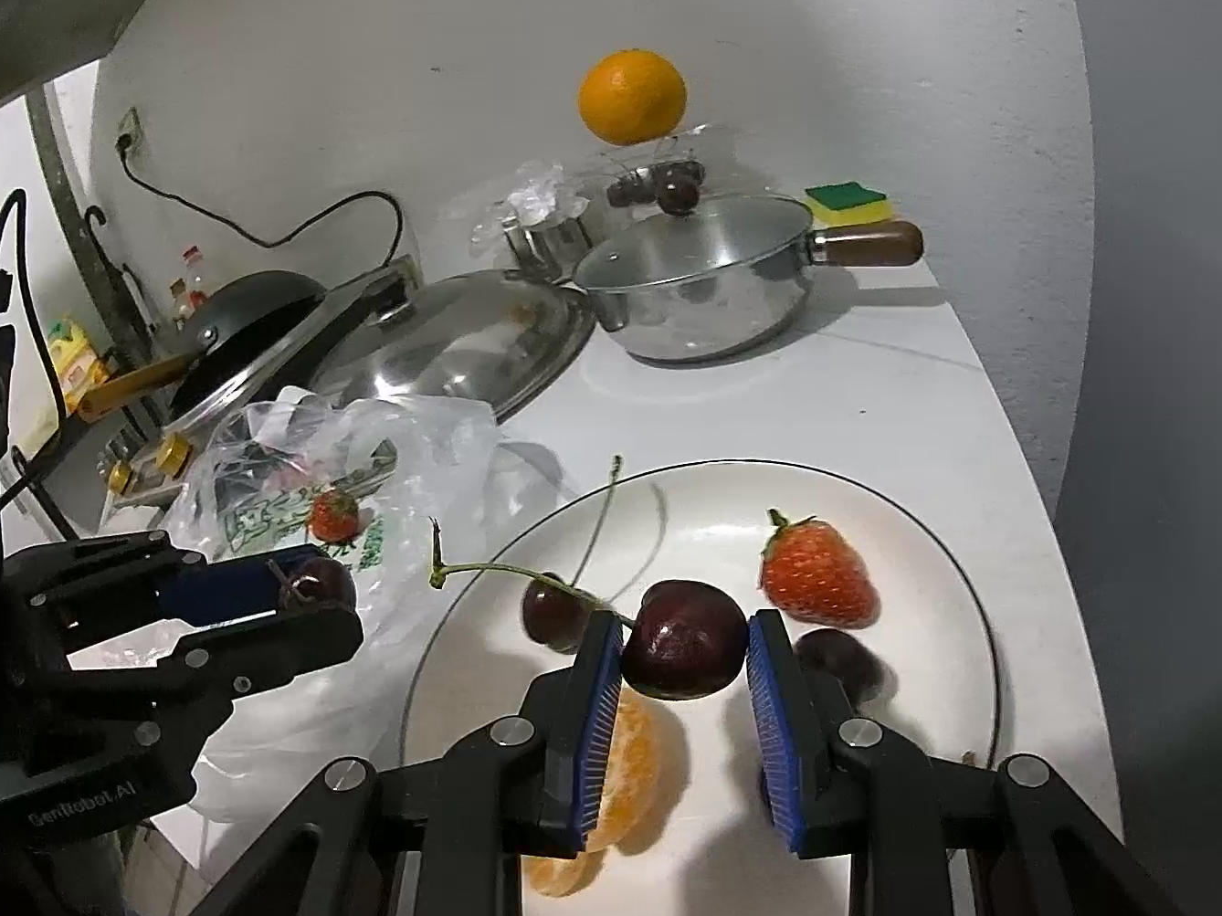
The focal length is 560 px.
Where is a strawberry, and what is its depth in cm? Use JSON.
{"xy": [815, 574], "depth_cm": 16.8}
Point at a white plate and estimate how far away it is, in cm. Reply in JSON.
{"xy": [708, 909], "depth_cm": 11.9}
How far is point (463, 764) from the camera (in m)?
0.07
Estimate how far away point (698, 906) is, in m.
0.12
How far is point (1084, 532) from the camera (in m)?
0.45
